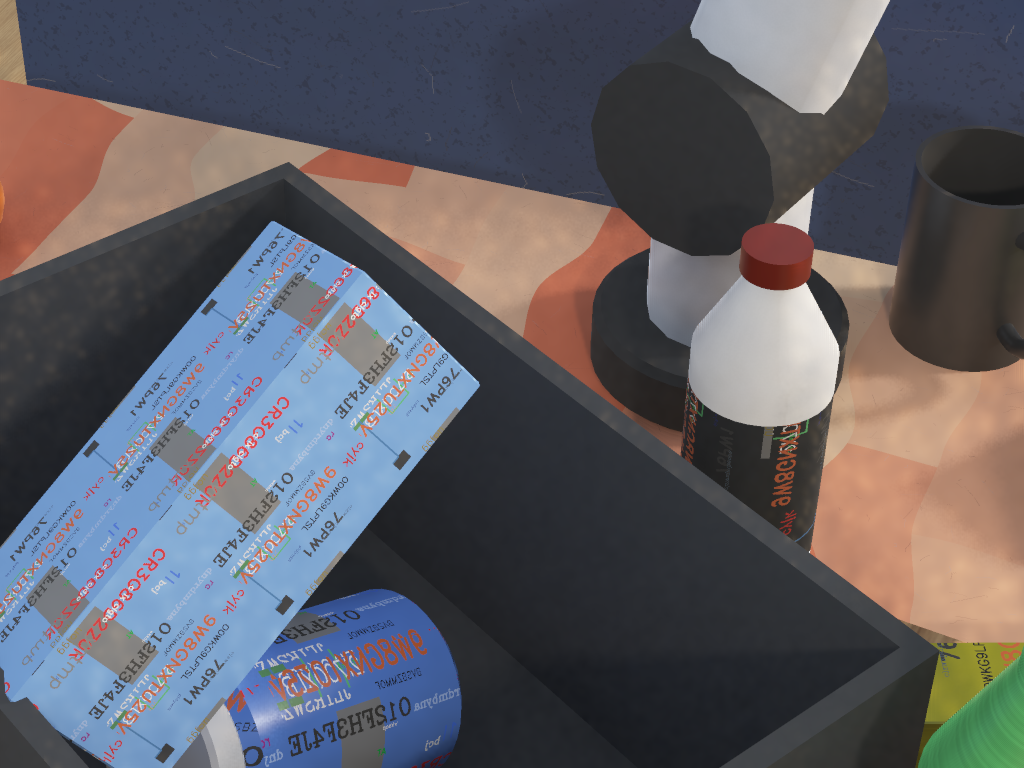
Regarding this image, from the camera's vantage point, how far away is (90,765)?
2.971 feet

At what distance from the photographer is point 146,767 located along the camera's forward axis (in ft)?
2.448

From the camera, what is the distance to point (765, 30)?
95.5 centimetres

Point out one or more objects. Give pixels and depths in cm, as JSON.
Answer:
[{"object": "box", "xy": [217, 500], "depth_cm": 72.7}]

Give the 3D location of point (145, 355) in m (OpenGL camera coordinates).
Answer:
(-0.160, 0.012, -0.949)

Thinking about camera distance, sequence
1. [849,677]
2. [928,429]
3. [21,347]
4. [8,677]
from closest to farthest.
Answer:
[8,677] → [849,677] → [21,347] → [928,429]

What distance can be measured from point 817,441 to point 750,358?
58 millimetres

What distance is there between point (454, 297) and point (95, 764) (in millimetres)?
246

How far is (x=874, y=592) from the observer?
1001mm

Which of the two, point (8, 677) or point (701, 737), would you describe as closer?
point (8, 677)

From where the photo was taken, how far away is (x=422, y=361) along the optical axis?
0.756 meters

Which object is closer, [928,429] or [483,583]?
[483,583]

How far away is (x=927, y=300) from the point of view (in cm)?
111.4

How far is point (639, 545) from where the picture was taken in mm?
841

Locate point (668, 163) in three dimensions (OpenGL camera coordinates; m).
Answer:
(0.072, 0.102, -1.007)

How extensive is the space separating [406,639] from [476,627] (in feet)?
0.387

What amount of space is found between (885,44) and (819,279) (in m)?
0.218

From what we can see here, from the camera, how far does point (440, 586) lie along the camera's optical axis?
0.987 m
